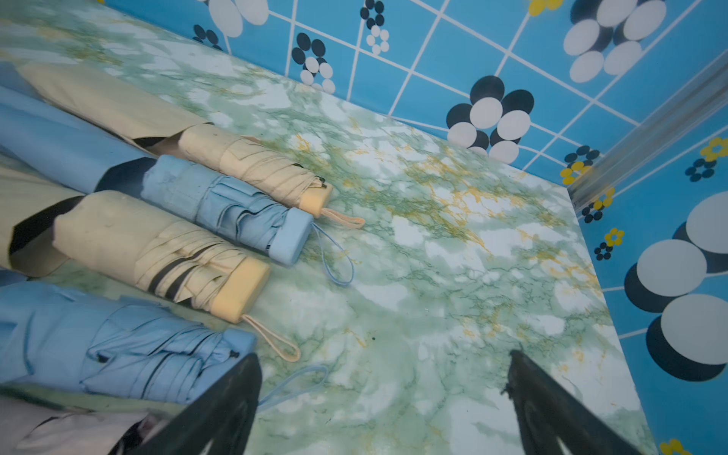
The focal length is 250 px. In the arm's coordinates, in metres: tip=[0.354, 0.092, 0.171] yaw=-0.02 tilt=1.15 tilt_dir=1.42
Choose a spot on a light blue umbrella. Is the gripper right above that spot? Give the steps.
Light blue umbrella: pixel (129, 345)
Spot straight below the gripper: (323, 405)
Error right in the picture ≈ -0.137 m
Error up in the picture ≈ 0.024 m
Picture right, in the arm's axes = (cos(yaw), sin(yaw)) = (cos(-0.02), sin(-0.02)) = (1.000, -0.020)
Picture up, in the arm's axes = (-sin(yaw), cos(yaw)) = (0.020, 1.000)
Move = error right · picture right + error up · picture up = -0.137 · (1.000, -0.020) + 0.024 · (0.020, 1.000) = (-0.137, 0.027) m
Target = tip + move = (0.354, 0.092) + (-0.137, 0.027) = (0.217, 0.119) m
Length of the move = √((-0.137)² + 0.027²) = 0.140 m
Lined up (within 0.02 m)? 0.140 ≥ 0.02, so no
